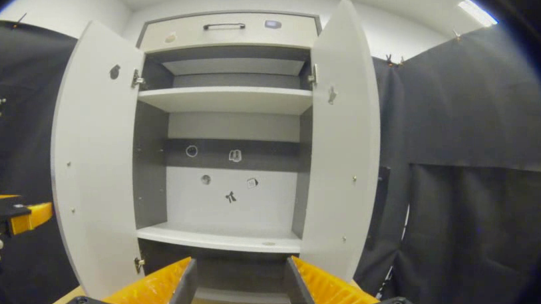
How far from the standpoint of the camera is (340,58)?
0.342 meters

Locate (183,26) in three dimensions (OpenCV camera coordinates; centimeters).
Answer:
(-23.7, -44.9, 50.4)

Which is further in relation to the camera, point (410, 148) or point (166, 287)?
point (410, 148)

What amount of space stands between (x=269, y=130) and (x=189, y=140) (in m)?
0.321

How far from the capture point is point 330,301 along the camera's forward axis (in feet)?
0.263

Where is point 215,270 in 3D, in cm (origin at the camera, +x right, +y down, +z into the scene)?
(-20.9, 53.1, 70.4)

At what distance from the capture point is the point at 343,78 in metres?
0.337

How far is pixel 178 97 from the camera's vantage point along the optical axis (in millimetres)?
541

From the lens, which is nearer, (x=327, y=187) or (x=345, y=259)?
(x=345, y=259)

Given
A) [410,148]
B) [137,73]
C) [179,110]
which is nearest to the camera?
[137,73]

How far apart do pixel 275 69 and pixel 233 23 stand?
10.51 inches

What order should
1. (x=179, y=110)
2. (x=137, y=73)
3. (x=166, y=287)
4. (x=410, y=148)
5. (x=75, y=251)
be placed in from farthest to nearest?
(x=410, y=148) → (x=179, y=110) → (x=137, y=73) → (x=75, y=251) → (x=166, y=287)

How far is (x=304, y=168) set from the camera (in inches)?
27.19

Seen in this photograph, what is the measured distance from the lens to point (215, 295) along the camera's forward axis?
0.530 metres

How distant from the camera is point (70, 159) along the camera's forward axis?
26.8 centimetres

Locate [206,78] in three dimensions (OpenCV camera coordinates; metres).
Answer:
(-0.246, -0.345, 0.795)

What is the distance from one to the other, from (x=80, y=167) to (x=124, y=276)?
380 millimetres

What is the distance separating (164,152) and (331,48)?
0.706 m

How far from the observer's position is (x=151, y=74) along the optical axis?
0.575 m

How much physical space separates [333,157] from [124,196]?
52.3 cm

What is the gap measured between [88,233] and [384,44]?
75.72 inches

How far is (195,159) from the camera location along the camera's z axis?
81.5cm
